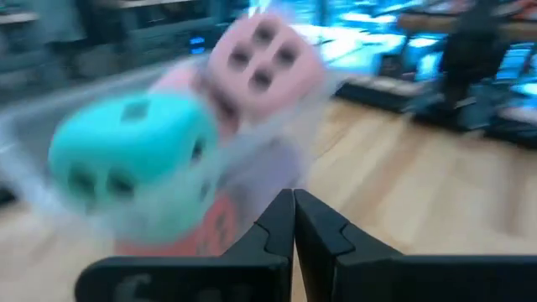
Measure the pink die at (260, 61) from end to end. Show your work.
True size ≈ 7.8 cm
Edge pixels: (231, 27), (295, 101)
Size in the image = √((295 - 231)² + (101 - 27)²) = 98 px
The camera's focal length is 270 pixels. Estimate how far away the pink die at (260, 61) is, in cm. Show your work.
Depth = focal length × true size / size in the image = 270 × 7.8 / 98 = 21.5 cm
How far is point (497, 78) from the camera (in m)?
0.409
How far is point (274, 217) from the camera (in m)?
0.078
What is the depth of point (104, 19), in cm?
282.4
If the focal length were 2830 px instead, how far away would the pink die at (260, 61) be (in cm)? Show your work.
Depth = focal length × true size / size in the image = 2830 × 7.8 / 98 = 225.2 cm
